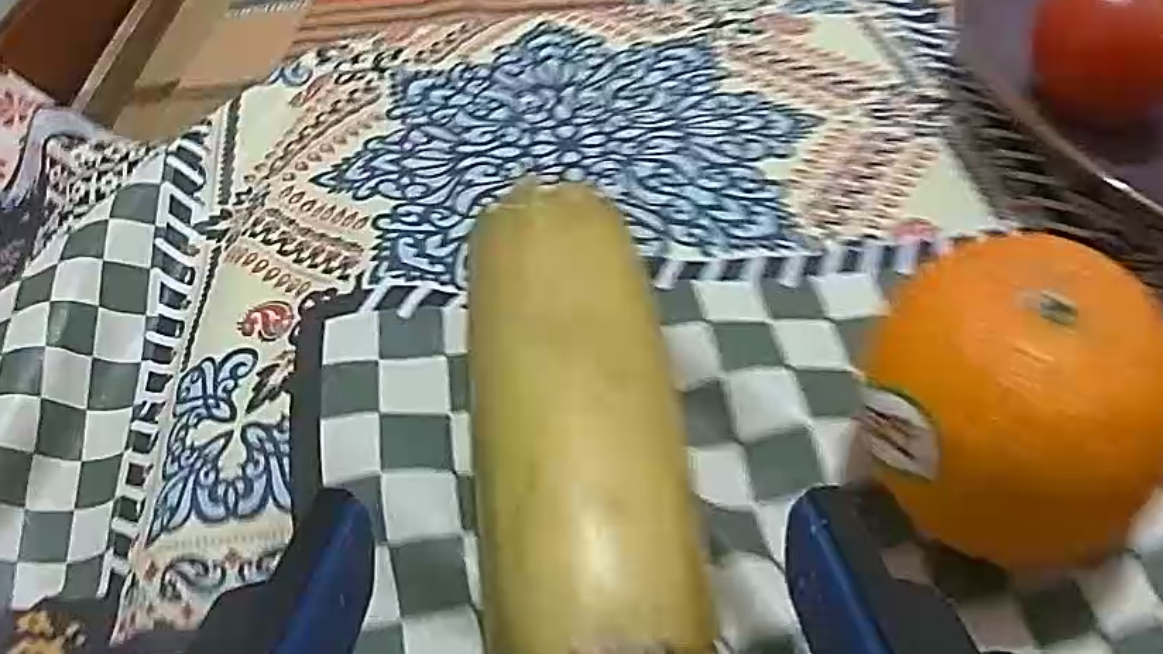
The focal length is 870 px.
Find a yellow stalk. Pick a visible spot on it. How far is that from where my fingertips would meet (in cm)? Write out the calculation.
Where the fingertips would meet: pixel (582, 513), depth ≈ 13.1 cm
Yellow stalk: pixel (583, 464), depth ≈ 13.3 cm
Ahead = object depth − fingertip depth = 13.3 − 13.1 = 0.2 cm
Right of the fingertips ≈ 0.0 cm
Down from the fingertips ≈ -0.7 cm
Total distance = √(ahead² + right² + down²) = √(0.2² + 0.0² + (-0.7)²) = 0.7 cm
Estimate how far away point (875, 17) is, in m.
0.294
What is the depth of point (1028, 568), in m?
0.145
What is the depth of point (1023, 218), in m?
0.216
